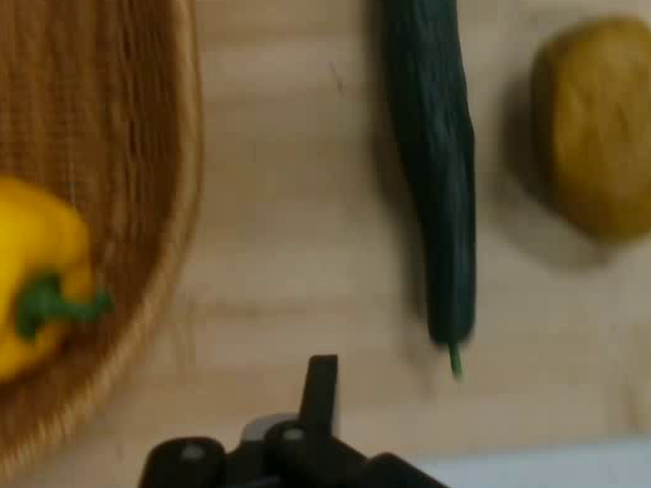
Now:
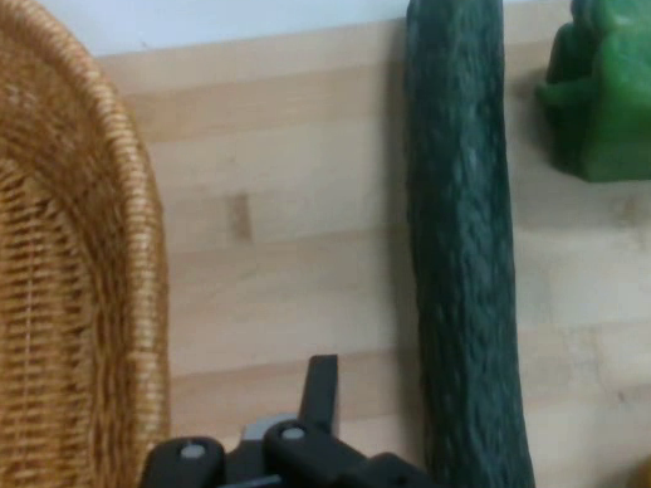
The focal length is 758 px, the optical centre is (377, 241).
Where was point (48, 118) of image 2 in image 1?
out of view
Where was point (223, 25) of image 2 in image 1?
out of view
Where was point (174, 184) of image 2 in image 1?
out of view
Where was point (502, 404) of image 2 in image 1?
[437, 1]
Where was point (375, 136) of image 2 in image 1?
out of view
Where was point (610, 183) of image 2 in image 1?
out of view
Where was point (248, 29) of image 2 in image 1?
out of view
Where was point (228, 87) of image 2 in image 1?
out of view
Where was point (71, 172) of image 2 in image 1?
out of view
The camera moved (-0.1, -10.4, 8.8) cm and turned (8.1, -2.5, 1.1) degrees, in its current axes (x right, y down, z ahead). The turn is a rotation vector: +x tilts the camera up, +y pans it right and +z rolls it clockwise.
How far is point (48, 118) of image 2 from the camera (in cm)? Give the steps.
Match in image 1: out of view, so can't triangulate
Depth by eye ≈ 29.3 cm
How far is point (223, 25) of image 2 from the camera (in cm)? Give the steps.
Match in image 1: out of view, so can't triangulate
Depth by eye ≈ 31.9 cm
